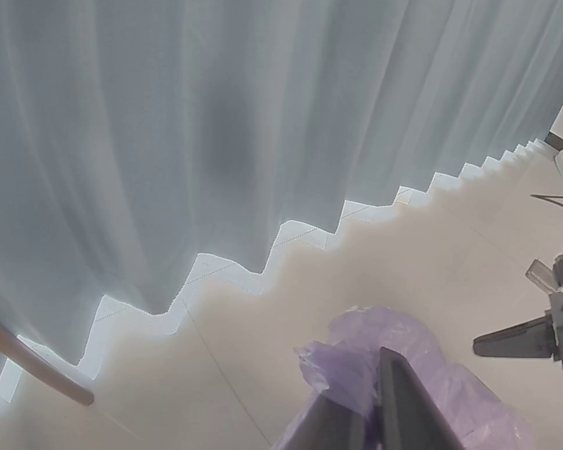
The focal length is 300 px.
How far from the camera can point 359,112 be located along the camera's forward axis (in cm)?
50.9

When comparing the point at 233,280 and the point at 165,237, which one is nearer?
the point at 165,237

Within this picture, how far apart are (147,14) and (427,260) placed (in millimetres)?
751

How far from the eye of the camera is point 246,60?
352 millimetres

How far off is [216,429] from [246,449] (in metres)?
0.06

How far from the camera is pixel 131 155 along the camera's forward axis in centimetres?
35.3

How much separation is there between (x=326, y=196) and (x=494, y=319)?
0.50 meters

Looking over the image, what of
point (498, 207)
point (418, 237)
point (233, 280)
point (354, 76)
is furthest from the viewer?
point (498, 207)

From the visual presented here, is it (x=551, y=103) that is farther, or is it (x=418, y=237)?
(x=551, y=103)

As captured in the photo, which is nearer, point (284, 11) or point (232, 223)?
point (284, 11)

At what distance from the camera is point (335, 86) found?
49.9 cm

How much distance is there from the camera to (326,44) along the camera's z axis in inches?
18.00

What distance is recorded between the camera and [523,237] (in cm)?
78.4

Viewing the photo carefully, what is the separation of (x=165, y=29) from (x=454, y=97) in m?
0.70

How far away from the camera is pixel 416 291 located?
0.64 m

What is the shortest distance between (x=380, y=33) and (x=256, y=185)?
1.038 ft

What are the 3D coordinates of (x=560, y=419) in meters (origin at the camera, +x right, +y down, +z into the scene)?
(0.536, 0.431, 0.381)

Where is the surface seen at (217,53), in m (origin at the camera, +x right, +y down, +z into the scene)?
(-0.094, -0.221, 0.367)

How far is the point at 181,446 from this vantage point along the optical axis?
0.42m

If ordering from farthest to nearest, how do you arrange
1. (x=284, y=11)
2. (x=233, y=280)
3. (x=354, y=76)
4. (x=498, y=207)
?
(x=498, y=207) > (x=233, y=280) > (x=354, y=76) > (x=284, y=11)

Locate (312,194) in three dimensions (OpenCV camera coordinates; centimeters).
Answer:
(6.8, -6.7, 67.1)

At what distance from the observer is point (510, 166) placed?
113.9 centimetres

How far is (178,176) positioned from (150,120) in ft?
0.40
